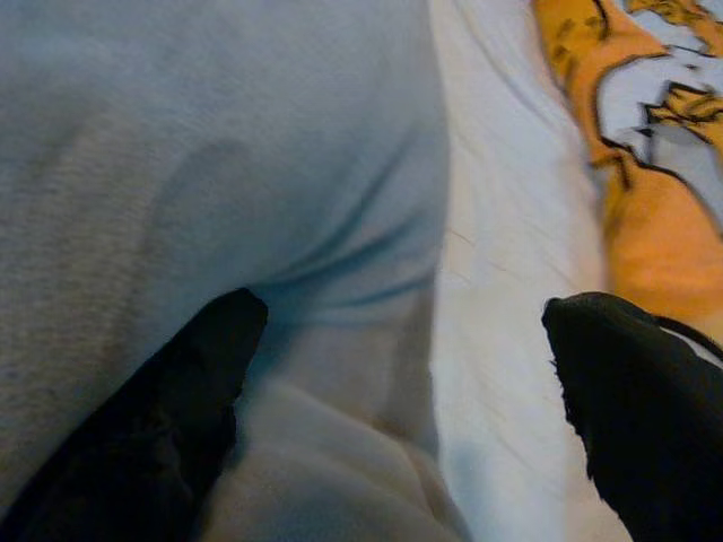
The surface at (475, 44) lies at roughly 0.40 meters from the camera.
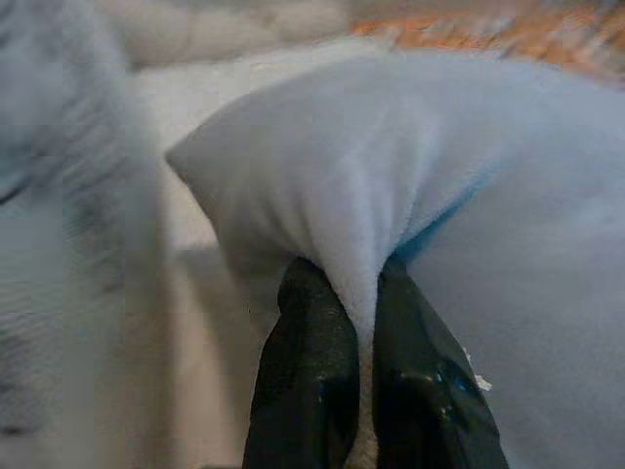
The surface at (312, 309) lies at roughly 0.07 meters from the camera.
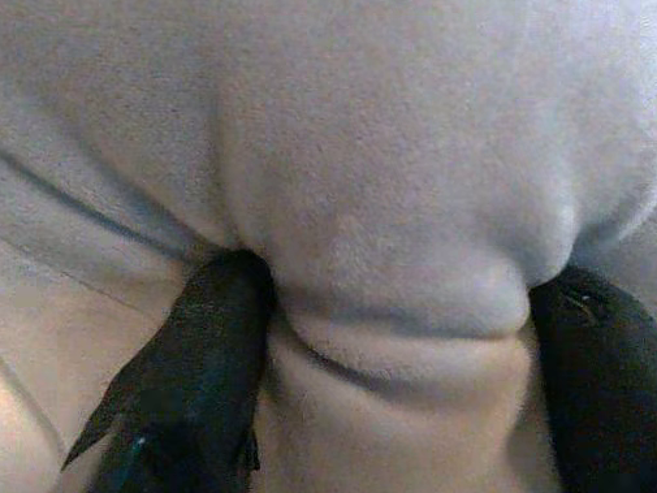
The surface at (81, 290) lies at roughly 0.10 meters from the camera.
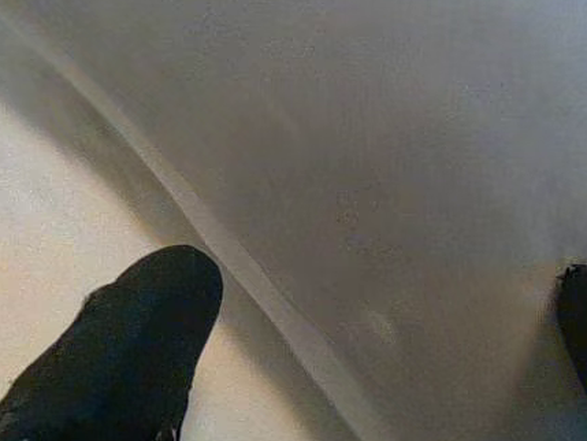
The surface at (549, 170) lies at roughly 0.10 meters from the camera.
